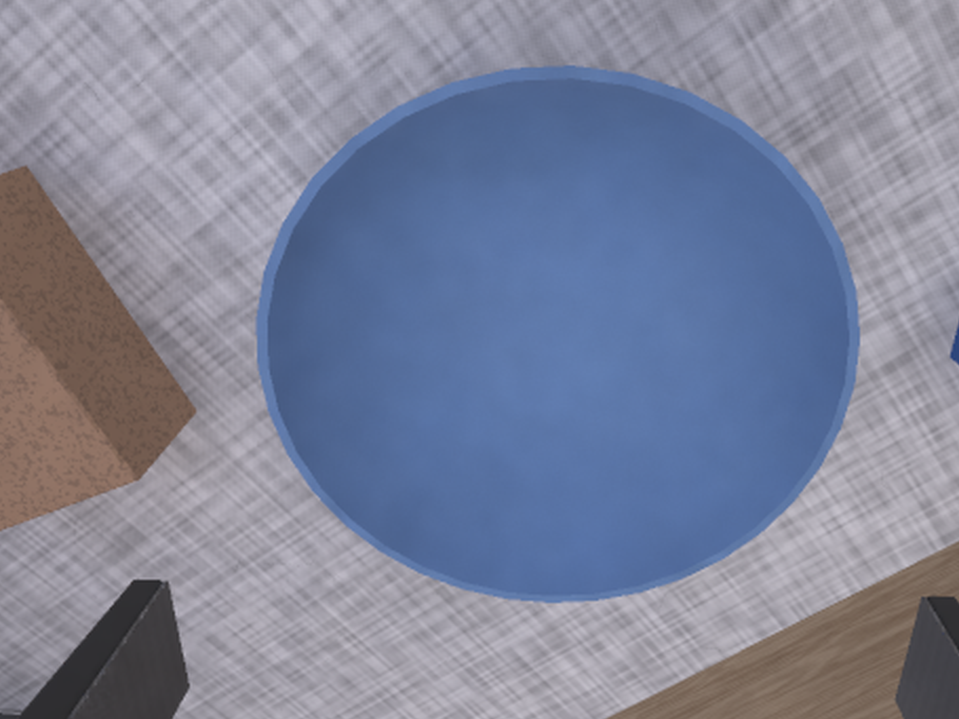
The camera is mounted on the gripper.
To line the gripper up with the box located at x=15, y=367, it needs to move 15.3cm left.
The straight-line distance between the gripper tips and the bowl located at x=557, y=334 is 14.5cm.
To face the surface at x=108, y=197 head-on, the arm should shift in its camera frame up.
For alignment with the surface at x=428, y=270, the direction of travel is left.
Pointing the fingers straight at the surface at x=382, y=646 calls for a shift of 7.4cm left and 16.2cm down.
The left/right gap between the gripper fingers and the surface at x=108, y=197 measures 14.1cm left.
